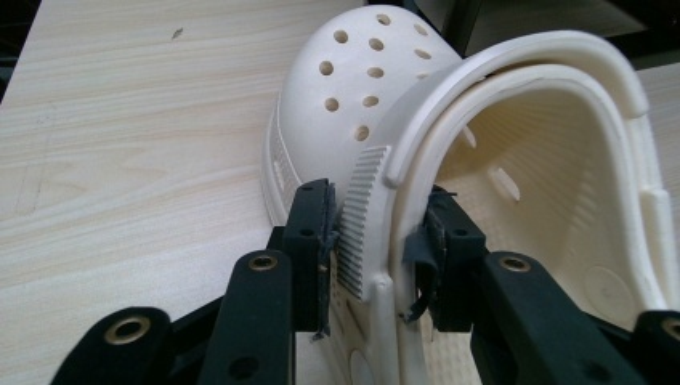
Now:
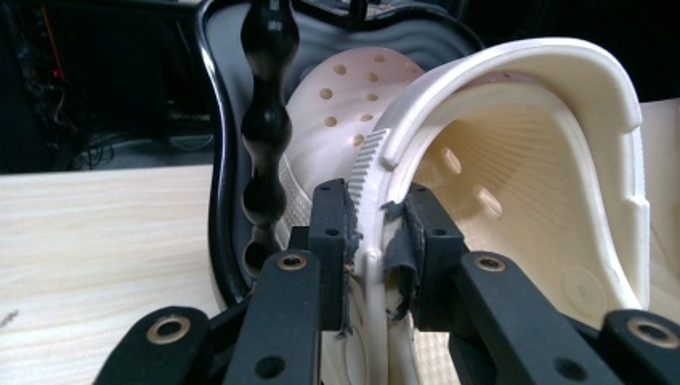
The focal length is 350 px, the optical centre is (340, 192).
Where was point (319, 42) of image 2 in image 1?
out of view
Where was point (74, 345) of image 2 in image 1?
[244, 49]
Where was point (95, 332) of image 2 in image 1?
[257, 42]
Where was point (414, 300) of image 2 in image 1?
on the gripper
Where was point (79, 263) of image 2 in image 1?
out of view
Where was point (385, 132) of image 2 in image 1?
moved
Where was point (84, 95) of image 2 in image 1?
out of view
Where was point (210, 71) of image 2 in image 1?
out of view
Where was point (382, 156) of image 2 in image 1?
moved
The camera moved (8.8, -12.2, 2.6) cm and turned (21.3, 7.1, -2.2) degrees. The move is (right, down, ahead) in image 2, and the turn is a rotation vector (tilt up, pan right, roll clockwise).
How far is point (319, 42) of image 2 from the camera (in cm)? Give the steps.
Same point in image 1: out of view, so can't triangulate
Estimated depth ≈ 29.8 cm
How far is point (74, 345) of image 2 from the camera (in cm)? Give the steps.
Same point in image 1: (244, 49)
Lens distortion: small
With the camera's turn undone = (244, 49) rotated by (-21.3, -7.1, 2.2) degrees = (208, 180)
Shift in y = 180 - 345 = -165 px
Pixels from centre = 180 - 192 = -12 px
Depth = (focal length × move down - pixels from centre × move ahead) / shift = (350 × (-12.2) - (-12) × 2.6) / (-165) = (-4270 - (-31.2)) / (-165) = -4238.8 / (-165) = 25.7 cm
